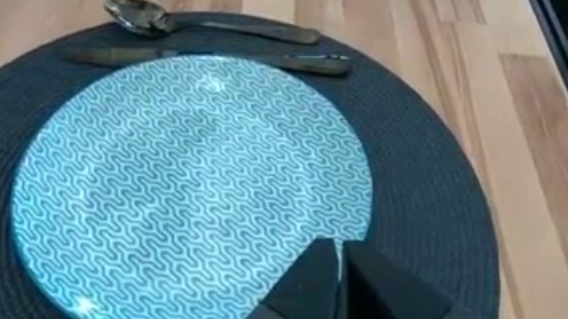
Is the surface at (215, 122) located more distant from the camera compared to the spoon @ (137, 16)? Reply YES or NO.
NO
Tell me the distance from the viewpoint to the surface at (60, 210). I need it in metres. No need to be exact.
About 0.30 m
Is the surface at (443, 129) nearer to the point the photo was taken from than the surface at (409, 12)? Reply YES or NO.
YES
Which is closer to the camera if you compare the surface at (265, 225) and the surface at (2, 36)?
The surface at (265, 225)
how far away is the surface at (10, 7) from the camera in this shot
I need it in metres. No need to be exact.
About 0.45 m
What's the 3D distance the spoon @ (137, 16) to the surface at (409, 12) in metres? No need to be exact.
About 0.24 m
